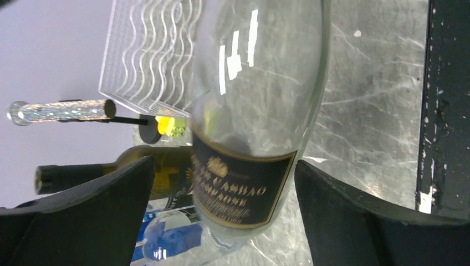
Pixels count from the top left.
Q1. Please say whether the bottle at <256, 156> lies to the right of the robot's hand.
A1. Yes.

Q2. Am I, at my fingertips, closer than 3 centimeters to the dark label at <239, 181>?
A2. Yes.

